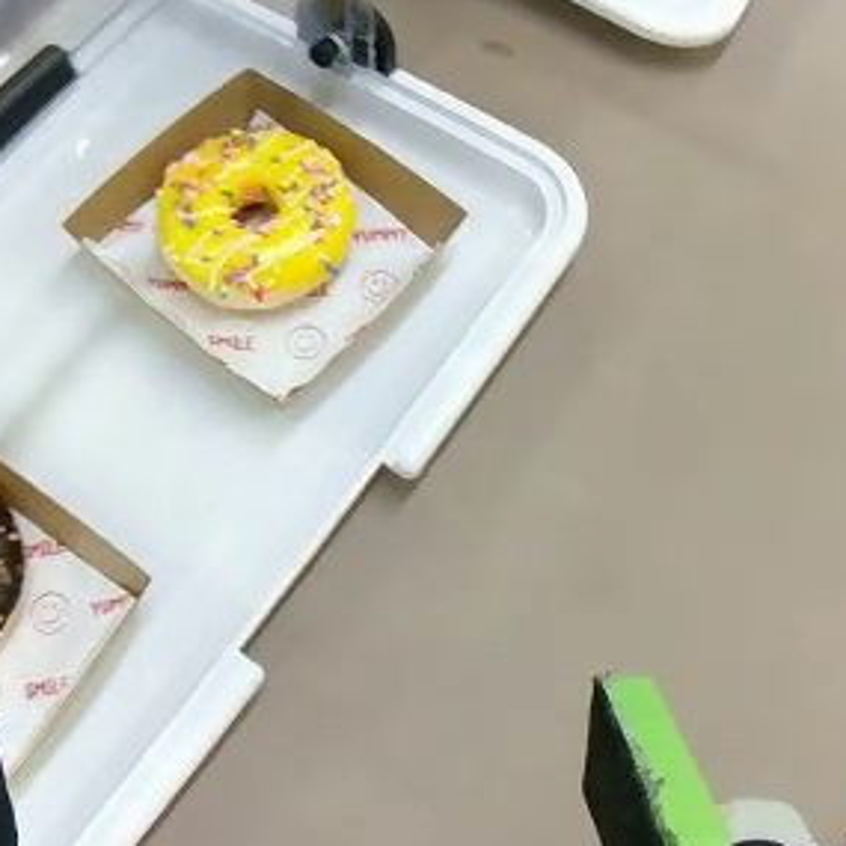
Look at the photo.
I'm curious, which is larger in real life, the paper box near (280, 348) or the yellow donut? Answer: The paper box
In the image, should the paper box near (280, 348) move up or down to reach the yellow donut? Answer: Up
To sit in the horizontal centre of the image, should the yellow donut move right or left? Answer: Right
